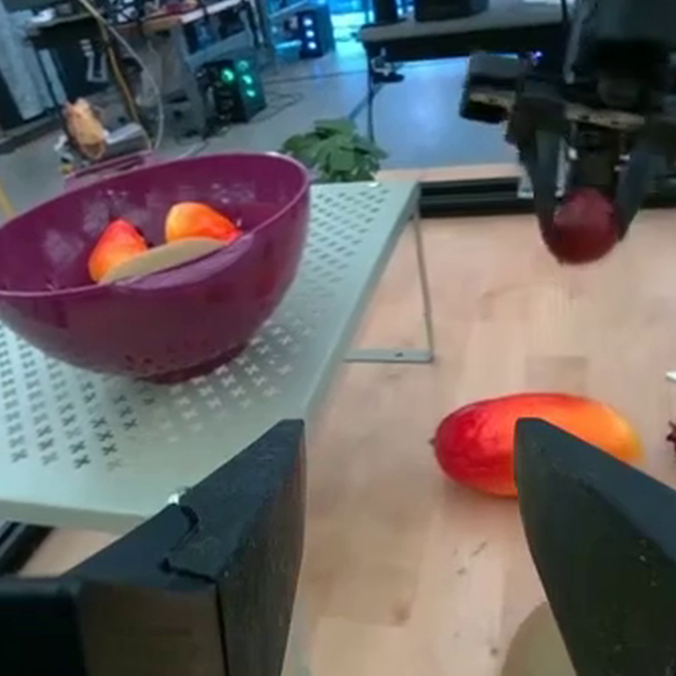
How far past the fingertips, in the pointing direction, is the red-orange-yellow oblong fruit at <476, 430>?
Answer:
about 237 millimetres
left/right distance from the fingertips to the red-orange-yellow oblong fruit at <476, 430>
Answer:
right by 64 millimetres
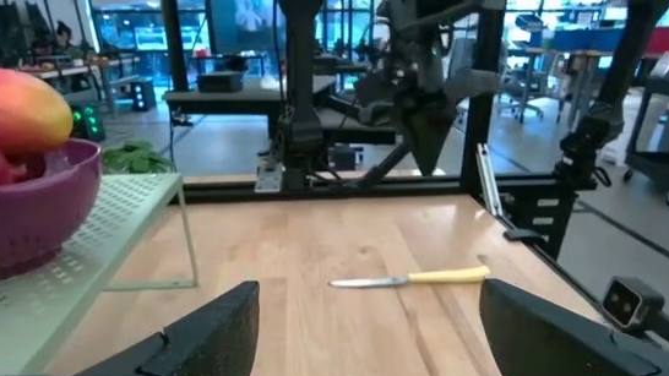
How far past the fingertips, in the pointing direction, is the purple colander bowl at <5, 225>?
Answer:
about 110 millimetres
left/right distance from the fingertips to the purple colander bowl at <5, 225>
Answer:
left by 194 millimetres
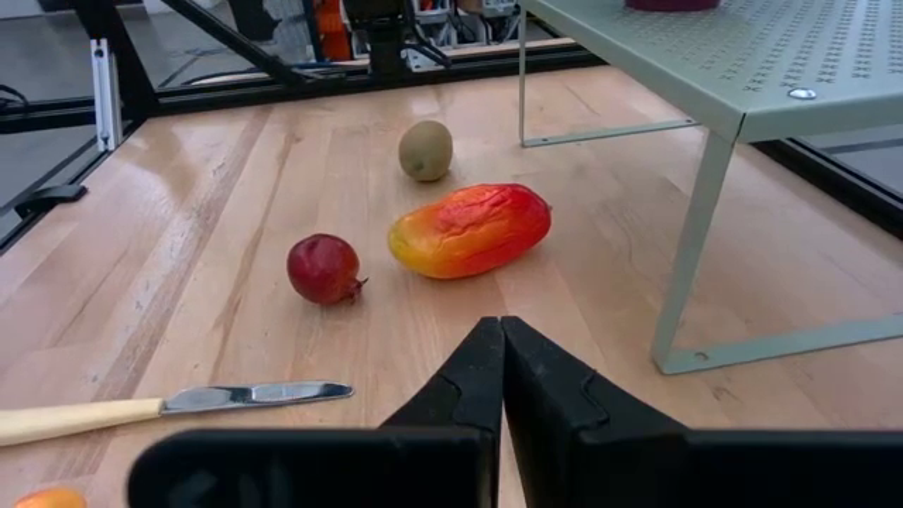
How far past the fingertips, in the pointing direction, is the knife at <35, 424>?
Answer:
about 106 millimetres
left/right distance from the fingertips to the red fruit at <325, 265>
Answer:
left by 98 millimetres
